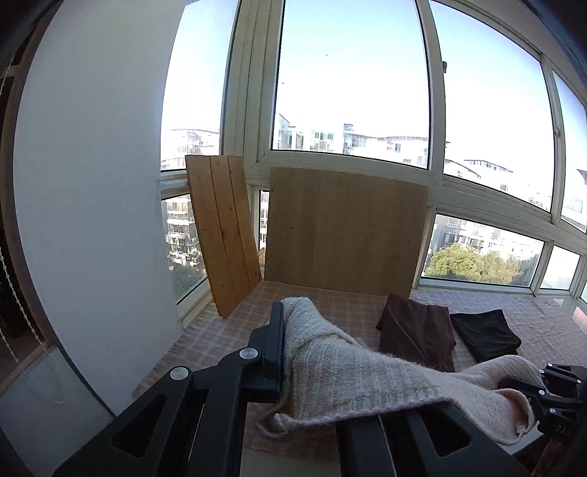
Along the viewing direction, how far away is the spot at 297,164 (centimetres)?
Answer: 75.3 centimetres
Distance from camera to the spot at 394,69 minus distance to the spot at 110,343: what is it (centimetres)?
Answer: 29.2 centimetres
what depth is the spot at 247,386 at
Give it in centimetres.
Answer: 6.3 centimetres
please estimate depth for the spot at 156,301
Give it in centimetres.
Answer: 41.7 centimetres
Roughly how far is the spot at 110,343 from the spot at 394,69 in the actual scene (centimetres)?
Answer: 112.9 centimetres
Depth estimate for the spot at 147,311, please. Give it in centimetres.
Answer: 38.9 centimetres
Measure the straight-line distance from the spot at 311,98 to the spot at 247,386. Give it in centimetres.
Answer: 85.7 centimetres
